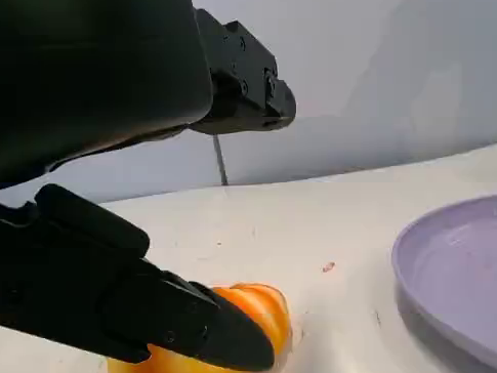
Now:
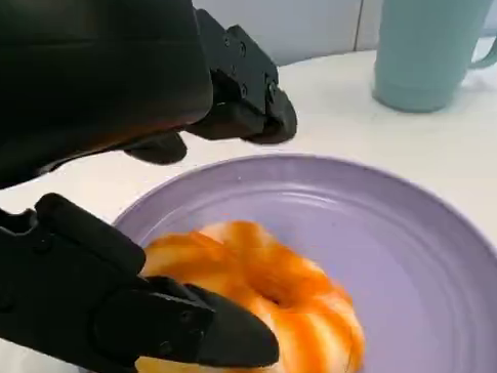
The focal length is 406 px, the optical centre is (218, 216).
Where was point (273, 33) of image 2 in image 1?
[472, 122]
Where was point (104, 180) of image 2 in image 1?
[351, 232]
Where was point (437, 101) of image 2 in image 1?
out of view
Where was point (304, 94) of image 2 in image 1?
out of view
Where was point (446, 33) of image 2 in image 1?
out of view
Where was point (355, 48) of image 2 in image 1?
out of view
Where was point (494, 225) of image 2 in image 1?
out of view
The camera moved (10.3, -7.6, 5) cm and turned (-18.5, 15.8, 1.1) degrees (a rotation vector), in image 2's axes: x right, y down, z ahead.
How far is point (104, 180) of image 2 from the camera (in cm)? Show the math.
In image 1: (351, 232)
Lens distortion: small
Corrected for the turn = (351, 232) rotated by (18.5, -15.8, -1.1) degrees = (236, 98)
Disparity in x = 236 − 104 = 132 px
Pixels from centre = 236 − 218 = 18 px
Depth = (focal length × move right − pixels from centre × move ahead) / disparity = (406 × 10.3 − 18 × 5) / 132 = (4181.8 − 90) / 132 = 4091.8 / 132 = 31.0 cm
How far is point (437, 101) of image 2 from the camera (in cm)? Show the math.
In image 1: out of view, so can't triangulate
Depth ≈ 34.2 cm
